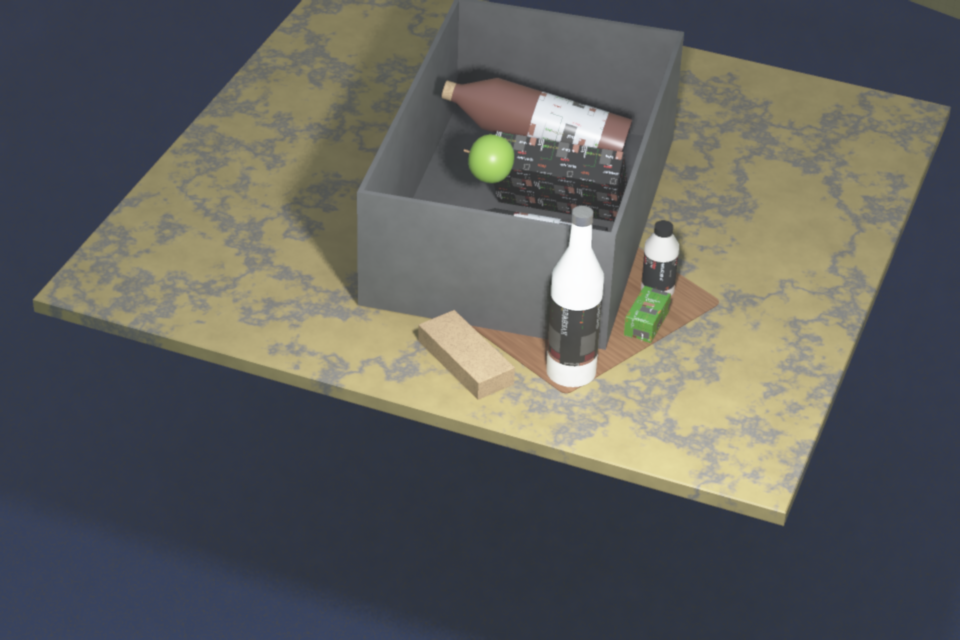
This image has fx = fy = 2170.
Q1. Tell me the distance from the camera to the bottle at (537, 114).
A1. 3.54 m

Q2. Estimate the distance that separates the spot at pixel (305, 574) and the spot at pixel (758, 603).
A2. 0.86 m

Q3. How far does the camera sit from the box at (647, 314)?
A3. 3.37 m

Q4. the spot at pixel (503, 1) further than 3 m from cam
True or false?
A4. True

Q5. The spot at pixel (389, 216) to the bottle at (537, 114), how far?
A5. 0.37 m

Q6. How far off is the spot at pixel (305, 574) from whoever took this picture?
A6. 4.13 m

